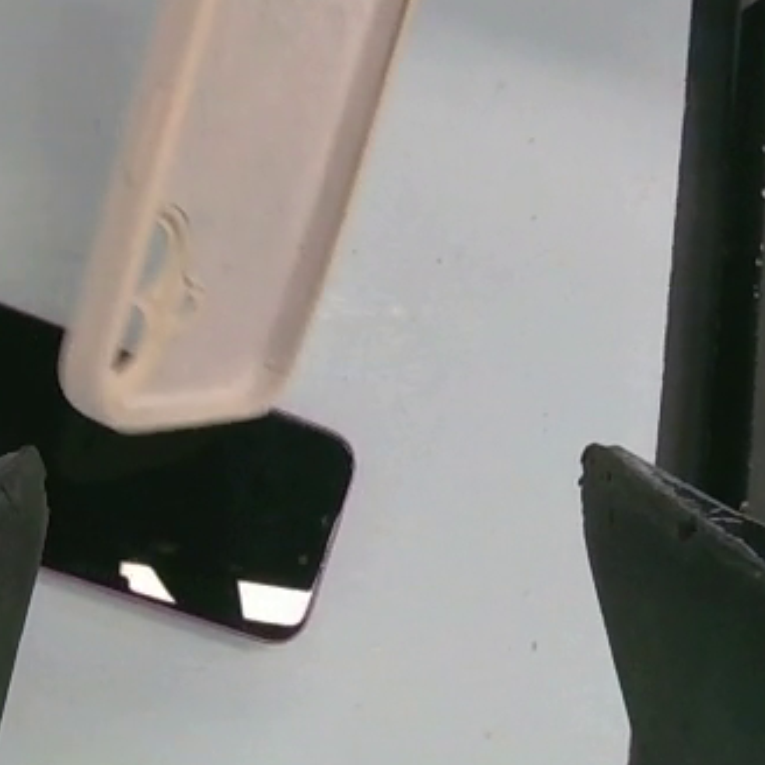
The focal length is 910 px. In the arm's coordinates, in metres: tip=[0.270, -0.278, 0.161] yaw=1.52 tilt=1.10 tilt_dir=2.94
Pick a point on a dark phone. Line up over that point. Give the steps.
Dark phone: pixel (208, 523)
Going straight down, the gripper lands at: (195, 513)
Gap right in the picture ~ 0.004 m
Gap up in the picture ~ -0.003 m
Picture right, in the arm's axes = (cos(yaw), sin(yaw)) = (cos(1.52), sin(1.52)) = (0.051, 0.999)
Picture up, in the arm's axes = (-sin(yaw), cos(yaw)) = (-0.999, 0.051)
Move = gap right * picture right + gap up * picture up = 0.004 * (0.051, 0.999) + (-0.003) * (-0.999, 0.051) = (0.003, 0.004) m
Goal = tip + move = (0.270, -0.278) + (0.003, 0.004) = (0.273, -0.274) m
Distance to move = sqrt(0.003**2 + 0.004**2) = 0.005 m
Lined up before moving (within 0.02 m)? 0.005 < 0.02, so yes
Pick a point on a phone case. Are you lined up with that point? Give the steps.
Phone case: pixel (281, 33)
Going straight down, the gripper lands at: (195, 513)
Gap right in the picture ~ -0.003 m
Gap up in the picture ~ 0.094 m
Picture right, in the arm's axes = (cos(yaw), sin(yaw)) = (cos(1.52), sin(1.52)) = (0.051, 0.999)
Picture up, in the arm's axes = (-sin(yaw), cos(yaw)) = (-0.999, 0.051)
Move = gap right * picture right + gap up * picture up = -0.003 * (0.051, 0.999) + 0.094 * (-0.999, 0.051) = (-0.094, 0.002) m
Goal = tip + move = (0.270, -0.278) + (-0.094, 0.002) = (0.176, -0.276) m
Distance to move = sqrt((-0.094)**2 + 0.002**2) = 0.094 m
Lined up (within 0.02 m)? 0.094 >= 0.02, so no
